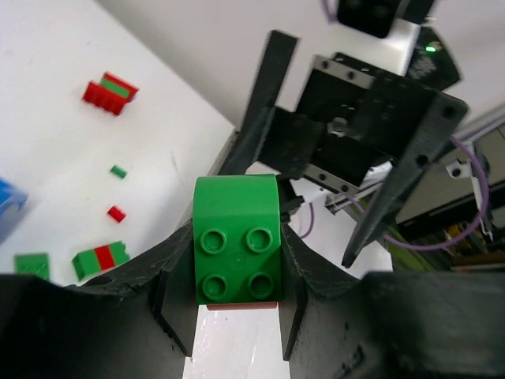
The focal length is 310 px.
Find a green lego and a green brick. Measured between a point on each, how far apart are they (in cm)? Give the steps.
Green lego: pixel (235, 208), depth ≈ 11.5 cm
Green brick: pixel (87, 264), depth ≈ 38.3 cm
Gap across the image ≈ 21.7 cm
Depth gap = 38.3 − 11.5 = 26.8 cm
Total distance = √(gap across the image² + depth gap²) = √(21.7² + 26.8²) = 34.5 cm
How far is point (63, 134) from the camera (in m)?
0.475
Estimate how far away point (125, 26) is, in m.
0.726
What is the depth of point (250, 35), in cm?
67.5
